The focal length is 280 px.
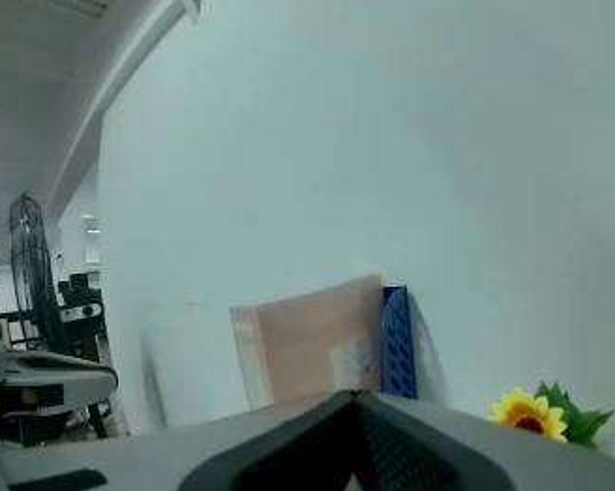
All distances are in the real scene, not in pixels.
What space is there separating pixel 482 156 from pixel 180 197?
2.498 ft

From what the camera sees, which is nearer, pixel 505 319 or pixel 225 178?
pixel 505 319

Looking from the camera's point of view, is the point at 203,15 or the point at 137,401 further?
the point at 137,401

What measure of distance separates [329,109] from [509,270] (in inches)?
15.67

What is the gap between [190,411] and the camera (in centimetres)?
80.8

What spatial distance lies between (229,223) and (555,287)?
24.67 inches

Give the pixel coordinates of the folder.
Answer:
[314,345]

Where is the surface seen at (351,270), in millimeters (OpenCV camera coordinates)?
(71, 41, 455)

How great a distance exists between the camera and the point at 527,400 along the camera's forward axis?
0.22 meters

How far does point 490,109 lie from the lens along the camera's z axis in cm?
32.1

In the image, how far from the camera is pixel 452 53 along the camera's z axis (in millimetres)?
349

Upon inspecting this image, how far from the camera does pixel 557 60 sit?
25.7 centimetres

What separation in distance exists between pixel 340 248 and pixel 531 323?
1.012ft

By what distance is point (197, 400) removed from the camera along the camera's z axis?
77.2 cm

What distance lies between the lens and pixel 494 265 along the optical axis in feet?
1.05

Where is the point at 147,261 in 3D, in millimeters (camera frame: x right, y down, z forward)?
(-567, 52, 954)

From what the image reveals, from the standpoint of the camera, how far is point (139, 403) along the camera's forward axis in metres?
1.12

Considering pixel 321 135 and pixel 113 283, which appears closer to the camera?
pixel 321 135
